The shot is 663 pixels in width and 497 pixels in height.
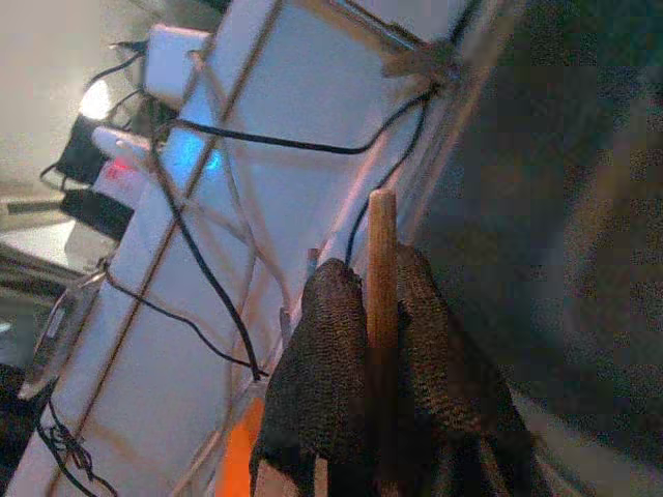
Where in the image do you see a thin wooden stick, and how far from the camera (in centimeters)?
(382, 299), 7.4 centimeters

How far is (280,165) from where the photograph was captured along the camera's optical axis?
0.46m

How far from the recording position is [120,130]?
43.8 centimetres

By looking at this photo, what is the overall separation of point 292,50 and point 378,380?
17.20 inches

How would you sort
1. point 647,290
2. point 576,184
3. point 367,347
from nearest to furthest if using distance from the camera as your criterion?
point 367,347 → point 647,290 → point 576,184

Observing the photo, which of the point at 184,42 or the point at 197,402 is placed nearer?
the point at 184,42

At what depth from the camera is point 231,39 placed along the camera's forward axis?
1.343 ft

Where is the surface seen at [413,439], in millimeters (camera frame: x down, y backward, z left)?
(27, -61, -12)

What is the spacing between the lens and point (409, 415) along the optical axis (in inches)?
2.40

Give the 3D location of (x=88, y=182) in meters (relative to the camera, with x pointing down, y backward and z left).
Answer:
(-0.078, -0.470, 0.277)

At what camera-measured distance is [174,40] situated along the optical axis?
1.273ft

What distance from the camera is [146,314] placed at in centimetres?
44.5

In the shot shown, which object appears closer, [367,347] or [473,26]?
[367,347]

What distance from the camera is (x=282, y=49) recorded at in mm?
434

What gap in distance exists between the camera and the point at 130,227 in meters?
0.42

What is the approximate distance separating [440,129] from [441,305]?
0.38 meters

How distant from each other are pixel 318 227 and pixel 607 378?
306mm
